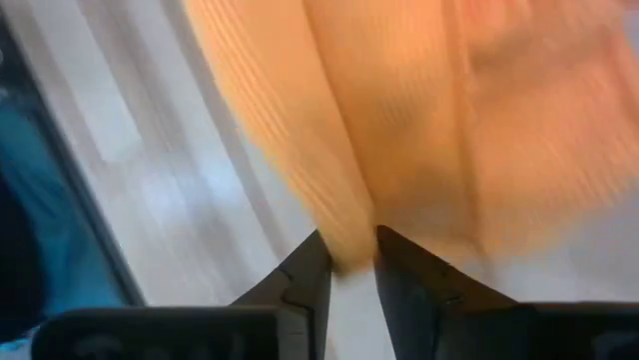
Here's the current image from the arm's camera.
distance from camera to the spot at pixel [489, 42] (inches)? Return JSON.
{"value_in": 3.8}
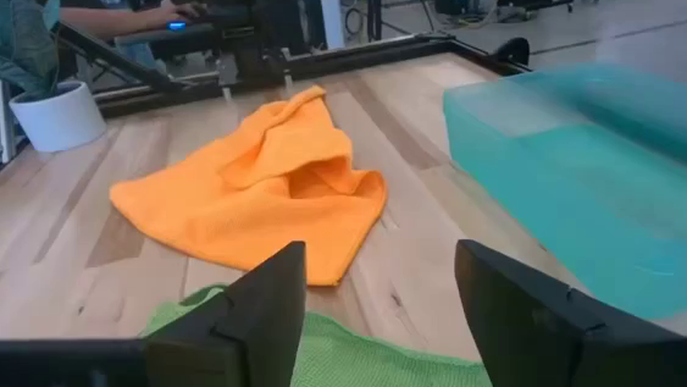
distance from camera to the spot at pixel [189, 128] (inches)? Return JSON.
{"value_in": 22.7}
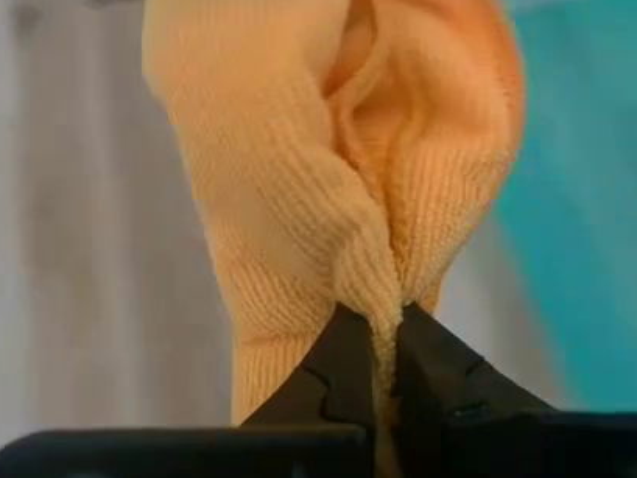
distance from camera to the spot at pixel [38, 218] (inches)? Return JSON.
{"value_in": 9.6}
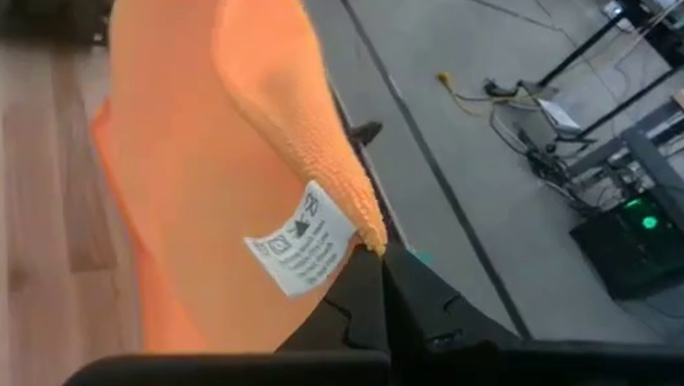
distance from camera to the spot at pixel [437, 367] (inches)? Return JSON.
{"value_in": 2.5}
